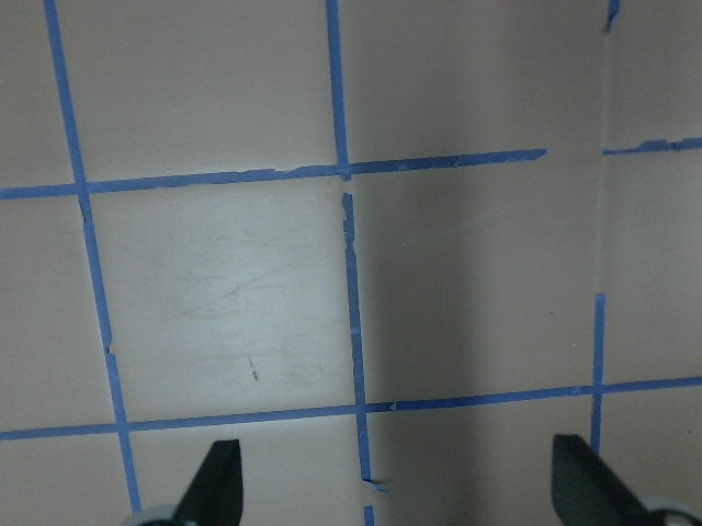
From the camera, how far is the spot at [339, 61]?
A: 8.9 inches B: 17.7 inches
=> B: 17.7 inches
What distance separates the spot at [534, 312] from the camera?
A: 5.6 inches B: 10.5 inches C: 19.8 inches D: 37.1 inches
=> C: 19.8 inches
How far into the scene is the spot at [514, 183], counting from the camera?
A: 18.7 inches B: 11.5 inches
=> A: 18.7 inches
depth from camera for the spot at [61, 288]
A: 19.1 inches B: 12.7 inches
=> A: 19.1 inches
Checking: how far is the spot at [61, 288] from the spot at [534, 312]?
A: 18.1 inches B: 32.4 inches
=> A: 18.1 inches
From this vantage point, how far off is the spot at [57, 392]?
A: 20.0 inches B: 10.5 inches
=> A: 20.0 inches
